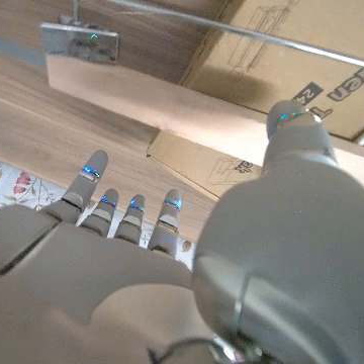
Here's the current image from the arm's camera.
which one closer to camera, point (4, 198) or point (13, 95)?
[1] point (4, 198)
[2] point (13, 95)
2
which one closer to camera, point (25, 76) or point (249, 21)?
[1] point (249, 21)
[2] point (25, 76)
1
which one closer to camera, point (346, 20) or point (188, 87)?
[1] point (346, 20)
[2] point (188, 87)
1
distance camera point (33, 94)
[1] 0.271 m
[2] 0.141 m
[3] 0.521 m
1
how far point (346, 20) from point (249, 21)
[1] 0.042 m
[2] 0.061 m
1
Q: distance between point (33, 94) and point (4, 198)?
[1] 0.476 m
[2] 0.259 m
2
